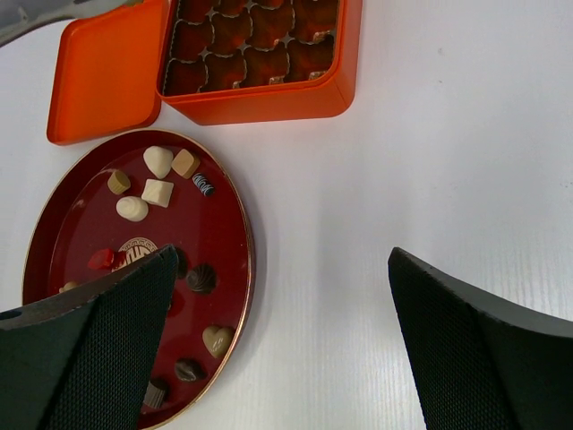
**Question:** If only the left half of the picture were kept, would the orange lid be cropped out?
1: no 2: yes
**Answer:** 1

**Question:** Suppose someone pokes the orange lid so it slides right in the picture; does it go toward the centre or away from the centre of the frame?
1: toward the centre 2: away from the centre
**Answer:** 1

